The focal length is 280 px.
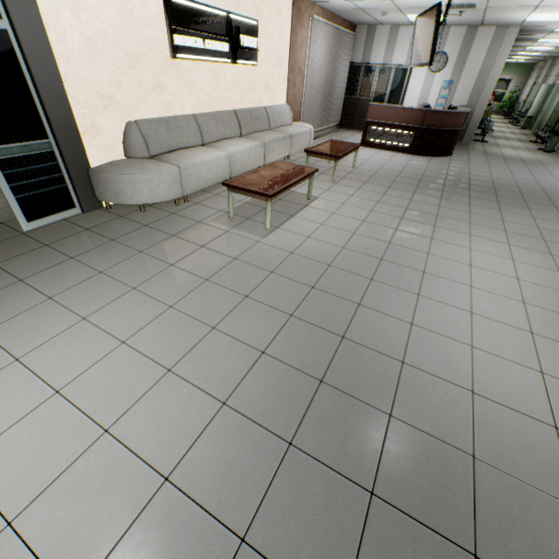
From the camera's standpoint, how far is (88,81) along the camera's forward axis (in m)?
3.56

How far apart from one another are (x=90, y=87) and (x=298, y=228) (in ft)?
10.6

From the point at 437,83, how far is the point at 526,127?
32.2 ft

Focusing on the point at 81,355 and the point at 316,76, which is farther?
the point at 316,76

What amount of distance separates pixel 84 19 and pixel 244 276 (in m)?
3.63

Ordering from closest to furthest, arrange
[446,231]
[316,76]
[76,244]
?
1. [76,244]
2. [446,231]
3. [316,76]

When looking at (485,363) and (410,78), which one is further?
(410,78)

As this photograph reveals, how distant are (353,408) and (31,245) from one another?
3.89 meters

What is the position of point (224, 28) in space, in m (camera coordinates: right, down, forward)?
(-0.99, -4.55, 5.06)

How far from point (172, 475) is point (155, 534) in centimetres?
24

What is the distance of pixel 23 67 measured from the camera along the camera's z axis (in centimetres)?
304

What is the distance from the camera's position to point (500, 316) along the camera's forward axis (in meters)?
2.75

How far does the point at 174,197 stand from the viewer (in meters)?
4.29

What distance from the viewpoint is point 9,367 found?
2000 mm

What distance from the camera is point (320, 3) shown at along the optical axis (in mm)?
7383

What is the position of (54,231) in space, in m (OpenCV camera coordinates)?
(-2.88, -0.62, 3.58)

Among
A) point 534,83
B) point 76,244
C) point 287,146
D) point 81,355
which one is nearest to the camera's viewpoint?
point 81,355

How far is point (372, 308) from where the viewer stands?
108 inches

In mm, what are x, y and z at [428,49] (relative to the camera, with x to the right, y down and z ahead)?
(2768, -4278, 5195)

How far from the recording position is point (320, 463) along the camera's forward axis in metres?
1.62

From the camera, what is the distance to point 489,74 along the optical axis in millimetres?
9133

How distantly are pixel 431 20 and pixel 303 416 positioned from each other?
273 inches

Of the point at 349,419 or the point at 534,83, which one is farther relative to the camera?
the point at 534,83
